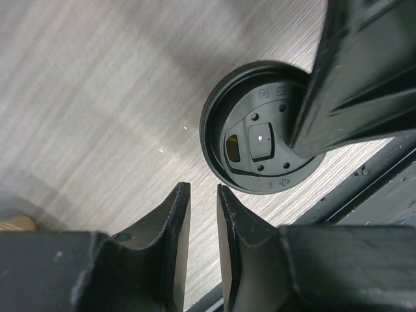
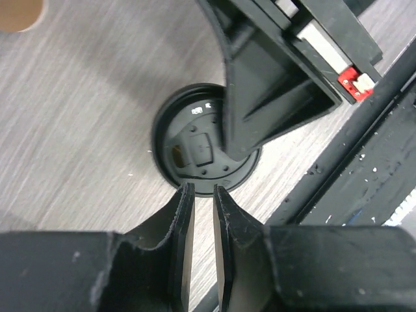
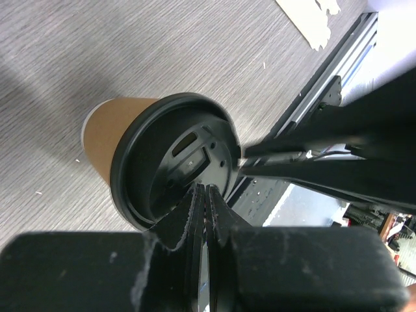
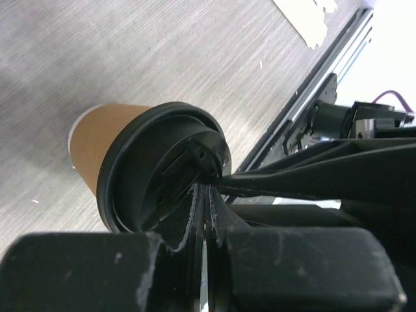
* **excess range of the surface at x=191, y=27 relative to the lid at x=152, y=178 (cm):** 11.6
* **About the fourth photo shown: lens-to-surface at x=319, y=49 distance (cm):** 43.8
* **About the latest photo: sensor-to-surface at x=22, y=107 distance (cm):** 16.1
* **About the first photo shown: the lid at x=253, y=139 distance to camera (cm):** 15.4
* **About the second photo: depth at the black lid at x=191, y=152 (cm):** 18.5
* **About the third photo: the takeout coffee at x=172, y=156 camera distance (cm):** 12.7
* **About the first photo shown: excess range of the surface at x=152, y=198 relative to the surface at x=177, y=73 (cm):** 4.6
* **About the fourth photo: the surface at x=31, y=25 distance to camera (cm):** 15.3
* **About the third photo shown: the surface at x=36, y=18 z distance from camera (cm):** 15.6
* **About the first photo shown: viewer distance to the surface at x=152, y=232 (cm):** 7.7
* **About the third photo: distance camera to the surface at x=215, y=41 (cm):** 26.3
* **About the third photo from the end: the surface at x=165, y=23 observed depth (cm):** 25.4
